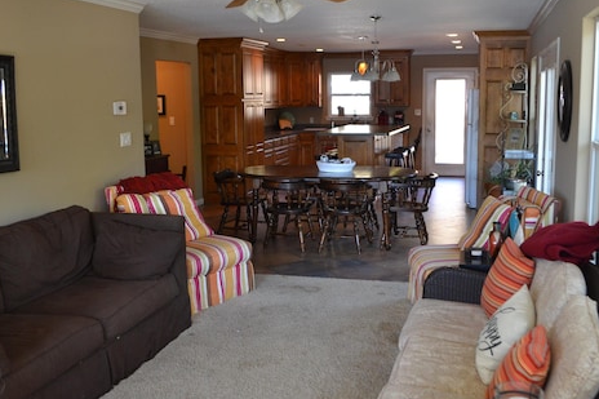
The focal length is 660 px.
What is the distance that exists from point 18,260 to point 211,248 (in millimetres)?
1503

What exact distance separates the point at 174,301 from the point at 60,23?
2.19 metres

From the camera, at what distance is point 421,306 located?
3370mm

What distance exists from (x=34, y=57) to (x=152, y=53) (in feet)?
11.3

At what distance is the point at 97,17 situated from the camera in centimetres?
518

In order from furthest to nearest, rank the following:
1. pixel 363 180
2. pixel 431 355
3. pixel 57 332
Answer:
pixel 363 180 → pixel 57 332 → pixel 431 355

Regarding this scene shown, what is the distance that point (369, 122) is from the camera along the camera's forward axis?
40.2 ft

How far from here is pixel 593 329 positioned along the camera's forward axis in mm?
2024

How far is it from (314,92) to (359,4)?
20.7ft

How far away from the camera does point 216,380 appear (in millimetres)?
3589

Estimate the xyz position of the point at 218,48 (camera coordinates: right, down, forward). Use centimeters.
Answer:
(-108, -203, 883)

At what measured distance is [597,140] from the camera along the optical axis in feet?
12.2

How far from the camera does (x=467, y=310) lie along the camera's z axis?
3277 mm

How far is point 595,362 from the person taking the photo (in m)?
1.88

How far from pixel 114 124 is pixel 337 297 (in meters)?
2.32

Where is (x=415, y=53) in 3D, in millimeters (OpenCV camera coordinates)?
(2125, -2682, 11952)

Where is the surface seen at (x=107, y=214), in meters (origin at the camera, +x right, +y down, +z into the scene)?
(-1.28, 0.10, 4.43)

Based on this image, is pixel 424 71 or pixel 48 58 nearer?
pixel 48 58

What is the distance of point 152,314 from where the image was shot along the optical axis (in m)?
3.93

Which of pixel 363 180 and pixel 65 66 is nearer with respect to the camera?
pixel 65 66

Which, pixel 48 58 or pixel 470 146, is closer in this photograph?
pixel 48 58

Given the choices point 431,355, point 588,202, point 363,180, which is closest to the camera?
point 431,355

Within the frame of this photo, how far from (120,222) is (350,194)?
3.00m
